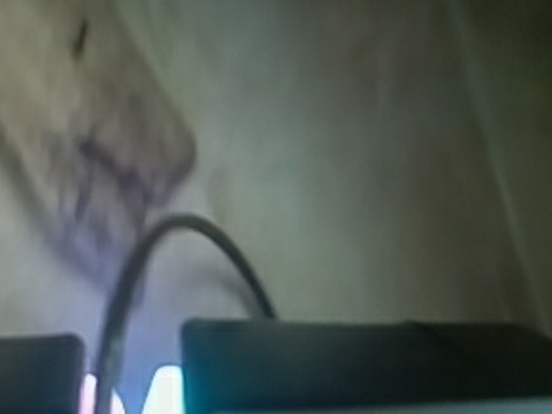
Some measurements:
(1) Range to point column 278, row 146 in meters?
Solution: 0.081 m.
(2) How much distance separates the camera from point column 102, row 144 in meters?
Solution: 0.073 m.
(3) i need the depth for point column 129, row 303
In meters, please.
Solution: 0.071 m.
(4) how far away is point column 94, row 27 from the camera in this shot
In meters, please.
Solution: 0.075 m.
